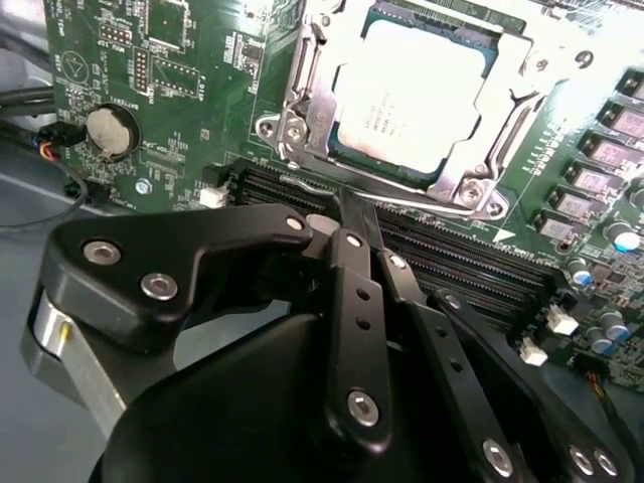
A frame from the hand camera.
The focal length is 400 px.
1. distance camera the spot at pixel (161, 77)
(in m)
0.158m
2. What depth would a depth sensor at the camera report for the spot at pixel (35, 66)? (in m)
0.185m
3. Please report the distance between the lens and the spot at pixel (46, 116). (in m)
0.195m
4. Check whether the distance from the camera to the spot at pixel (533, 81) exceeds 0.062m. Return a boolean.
True
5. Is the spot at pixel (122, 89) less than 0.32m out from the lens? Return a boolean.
True
